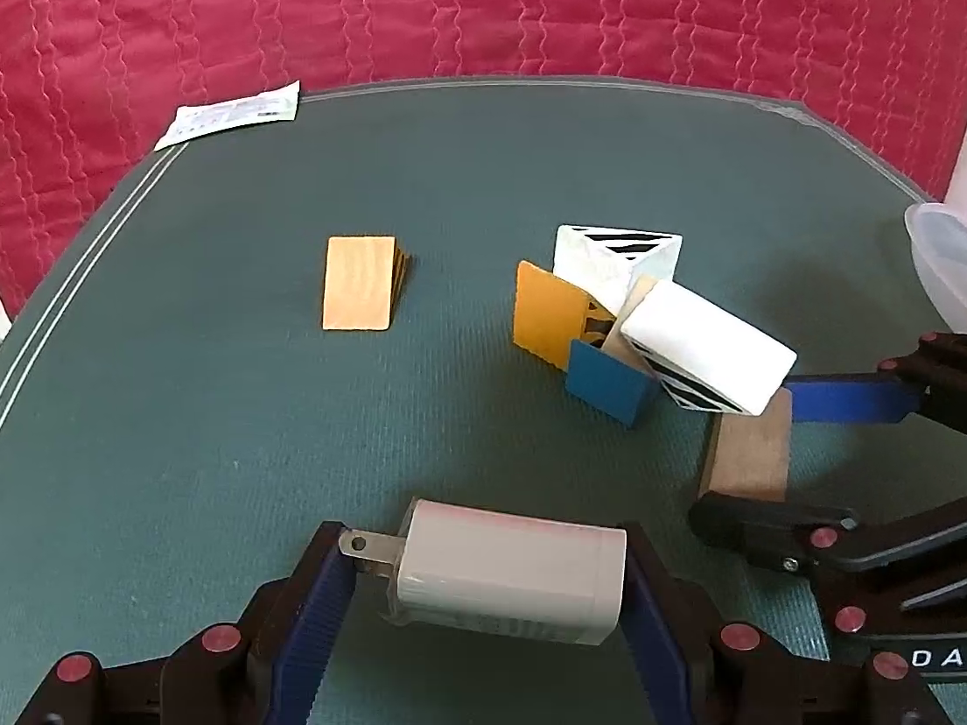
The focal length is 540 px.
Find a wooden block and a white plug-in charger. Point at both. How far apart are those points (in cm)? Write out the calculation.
Wooden block: pixel (367, 270), depth ~ 22.2 cm
White plug-in charger: pixel (483, 571), depth ~ 9.4 cm
Difference across the image ~ 9.7 cm
Depth difference = 22.2 - 9.4 = 12.8 cm
Total distance = sqrt(difference across the image**2 + depth difference**2) = sqrt(9.7**2 + 12.8**2) = 16.1 cm
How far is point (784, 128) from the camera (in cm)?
47.0
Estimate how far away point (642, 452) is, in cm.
18.1
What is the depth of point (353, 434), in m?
0.185
